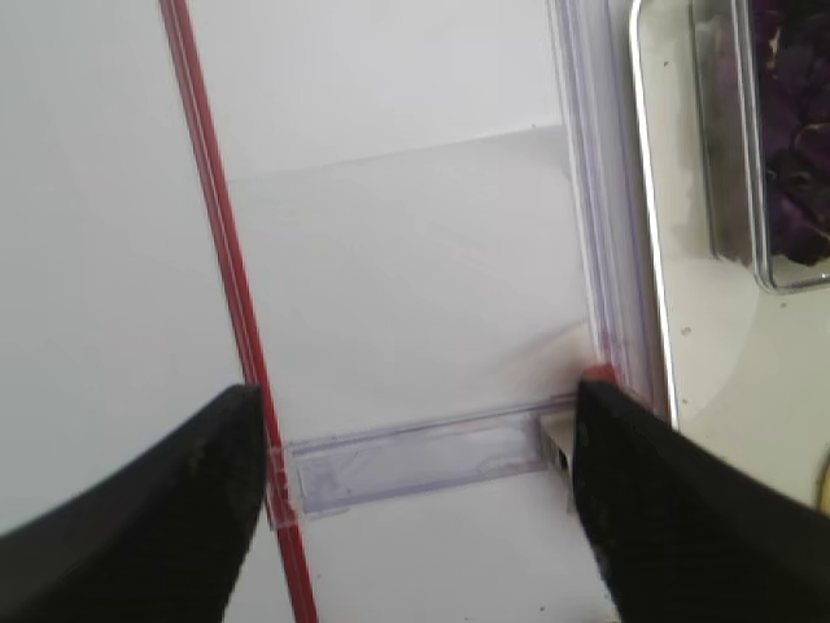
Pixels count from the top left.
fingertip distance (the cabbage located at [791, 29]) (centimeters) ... 24
